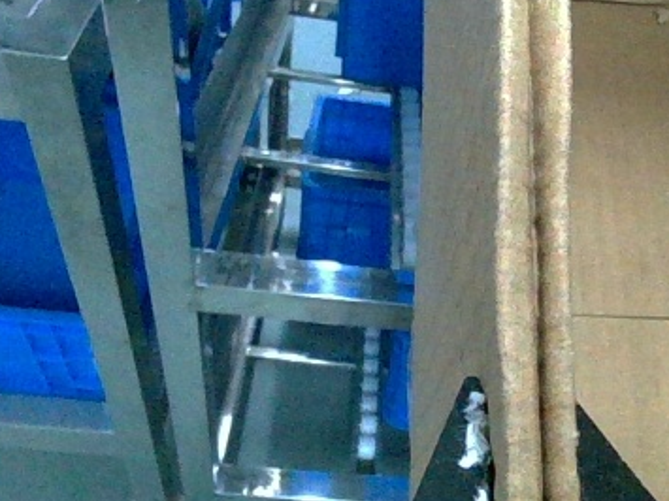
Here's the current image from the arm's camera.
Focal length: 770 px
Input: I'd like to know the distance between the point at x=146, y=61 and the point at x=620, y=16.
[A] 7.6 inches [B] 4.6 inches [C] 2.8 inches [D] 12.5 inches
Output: [D] 12.5 inches
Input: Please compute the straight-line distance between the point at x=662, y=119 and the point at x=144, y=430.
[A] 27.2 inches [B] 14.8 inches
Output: [A] 27.2 inches
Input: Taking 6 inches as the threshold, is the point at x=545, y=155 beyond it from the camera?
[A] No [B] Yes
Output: [A] No
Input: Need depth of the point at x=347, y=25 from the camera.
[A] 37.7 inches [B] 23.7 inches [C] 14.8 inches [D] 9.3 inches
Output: [A] 37.7 inches
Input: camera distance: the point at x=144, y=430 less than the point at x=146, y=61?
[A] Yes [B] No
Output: [B] No
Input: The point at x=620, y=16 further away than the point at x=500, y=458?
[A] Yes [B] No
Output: [A] Yes
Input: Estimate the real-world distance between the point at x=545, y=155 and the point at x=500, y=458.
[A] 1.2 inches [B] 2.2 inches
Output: [A] 1.2 inches
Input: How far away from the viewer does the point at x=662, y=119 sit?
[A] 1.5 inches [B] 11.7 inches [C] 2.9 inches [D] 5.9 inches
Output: [B] 11.7 inches
